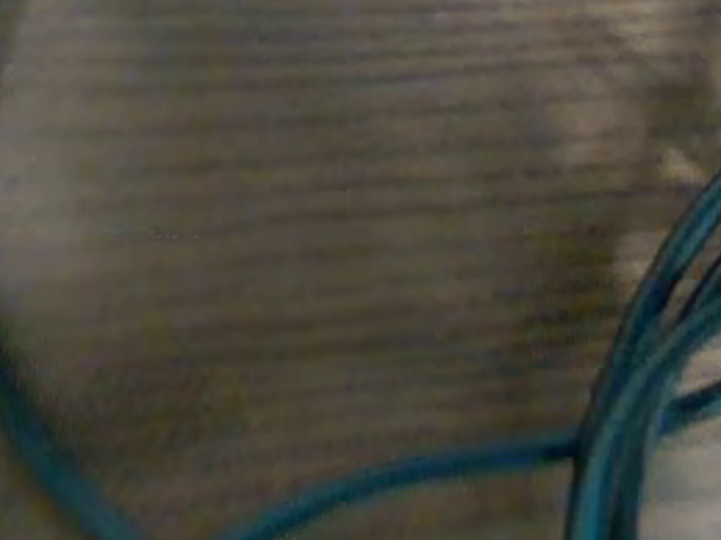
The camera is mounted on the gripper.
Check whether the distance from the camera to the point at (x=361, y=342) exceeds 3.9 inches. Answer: yes
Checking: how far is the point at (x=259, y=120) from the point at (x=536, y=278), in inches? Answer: about 1.8 inches
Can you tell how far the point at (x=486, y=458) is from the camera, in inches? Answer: about 5.0 inches
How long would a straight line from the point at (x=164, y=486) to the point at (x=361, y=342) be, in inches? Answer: about 1.3 inches
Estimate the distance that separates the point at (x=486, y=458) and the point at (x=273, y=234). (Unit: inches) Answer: about 1.7 inches
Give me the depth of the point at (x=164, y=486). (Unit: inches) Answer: about 4.7 inches
